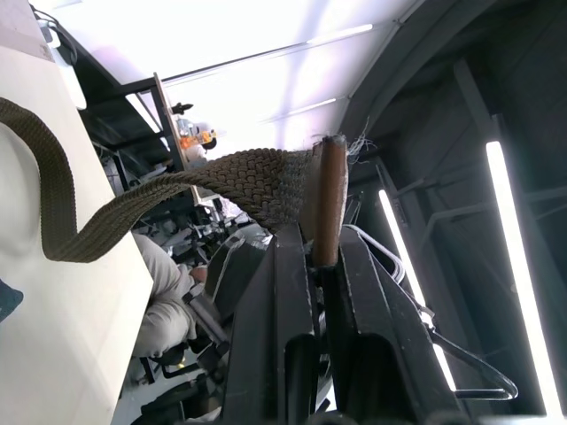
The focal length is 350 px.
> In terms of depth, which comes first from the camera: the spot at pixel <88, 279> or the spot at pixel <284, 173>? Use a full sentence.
Between the spot at pixel <88, 279> and the spot at pixel <284, 173>, the one more in the foreground is the spot at pixel <284, 173>.
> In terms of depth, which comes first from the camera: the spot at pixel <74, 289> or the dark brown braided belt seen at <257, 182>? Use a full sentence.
Between the spot at pixel <74, 289> and the dark brown braided belt seen at <257, 182>, the one more in the foreground is the dark brown braided belt seen at <257, 182>.
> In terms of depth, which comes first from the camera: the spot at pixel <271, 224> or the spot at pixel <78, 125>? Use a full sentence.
Between the spot at pixel <271, 224> and the spot at pixel <78, 125>, the one more in the foreground is the spot at pixel <271, 224>.
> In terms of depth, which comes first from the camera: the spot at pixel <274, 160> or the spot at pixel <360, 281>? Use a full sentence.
Between the spot at pixel <274, 160> and the spot at pixel <360, 281>, the one more in the foreground is the spot at pixel <360, 281>.
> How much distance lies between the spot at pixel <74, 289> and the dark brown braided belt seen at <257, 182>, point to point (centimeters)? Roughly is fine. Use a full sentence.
The distance separating the spot at pixel <74, 289> and the dark brown braided belt seen at <257, 182> is roughly 32 centimeters.
